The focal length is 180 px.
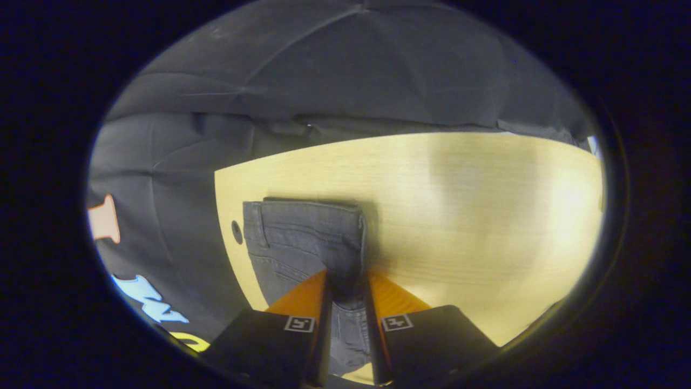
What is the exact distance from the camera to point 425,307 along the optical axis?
76 millimetres

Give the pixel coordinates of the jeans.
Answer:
(302,237)
